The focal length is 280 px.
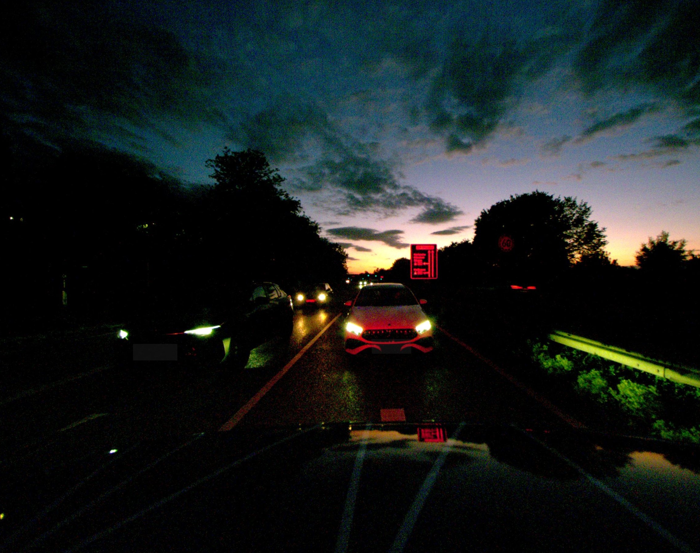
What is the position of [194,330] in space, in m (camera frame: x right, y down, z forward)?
(-2.51, 0.87, 4.68)

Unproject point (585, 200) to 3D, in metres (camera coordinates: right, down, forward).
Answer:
(24.31, -7.84, 27.21)

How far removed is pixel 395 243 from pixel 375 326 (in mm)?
21476

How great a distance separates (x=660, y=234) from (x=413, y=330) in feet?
124

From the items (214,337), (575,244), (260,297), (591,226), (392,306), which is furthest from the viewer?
(591,226)

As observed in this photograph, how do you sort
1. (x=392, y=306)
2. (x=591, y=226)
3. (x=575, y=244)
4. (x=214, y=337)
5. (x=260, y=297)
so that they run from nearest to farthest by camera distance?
1. (x=214, y=337)
2. (x=260, y=297)
3. (x=392, y=306)
4. (x=575, y=244)
5. (x=591, y=226)

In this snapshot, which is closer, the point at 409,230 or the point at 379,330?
the point at 379,330

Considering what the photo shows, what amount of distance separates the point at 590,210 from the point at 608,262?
42447mm

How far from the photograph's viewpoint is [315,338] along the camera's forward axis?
8.13 m

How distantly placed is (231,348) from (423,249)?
75.7 feet

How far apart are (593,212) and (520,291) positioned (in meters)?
15.4

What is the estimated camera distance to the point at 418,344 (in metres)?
4.89

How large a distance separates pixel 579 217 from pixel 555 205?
329cm

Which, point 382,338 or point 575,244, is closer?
point 382,338

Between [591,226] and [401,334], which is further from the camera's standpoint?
[591,226]

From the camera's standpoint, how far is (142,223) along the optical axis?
44.5m

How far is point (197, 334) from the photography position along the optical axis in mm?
4461

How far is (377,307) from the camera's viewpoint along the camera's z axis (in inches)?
302

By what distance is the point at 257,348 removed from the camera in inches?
232

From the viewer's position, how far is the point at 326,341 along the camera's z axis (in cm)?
781

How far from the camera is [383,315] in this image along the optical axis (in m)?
5.83

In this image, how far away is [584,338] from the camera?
423cm

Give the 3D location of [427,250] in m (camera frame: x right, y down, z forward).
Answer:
(7.31, -2.46, 25.79)
